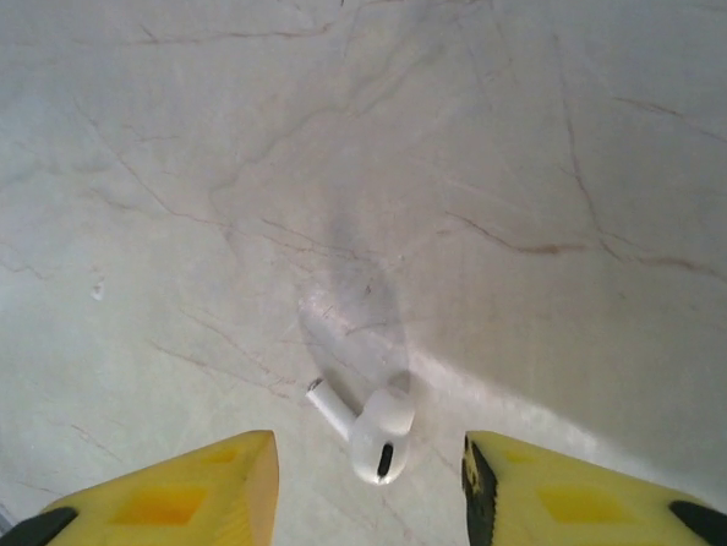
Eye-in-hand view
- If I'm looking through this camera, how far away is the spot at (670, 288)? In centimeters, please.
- 9.1 centimeters
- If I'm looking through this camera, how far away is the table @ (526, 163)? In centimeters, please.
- 9.9 centimeters
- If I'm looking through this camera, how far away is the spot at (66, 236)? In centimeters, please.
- 18.2 centimeters
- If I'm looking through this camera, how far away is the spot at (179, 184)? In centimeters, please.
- 14.8 centimeters
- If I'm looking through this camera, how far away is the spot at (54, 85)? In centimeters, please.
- 16.8 centimeters
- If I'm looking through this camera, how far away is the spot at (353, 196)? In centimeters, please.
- 12.0 centimeters
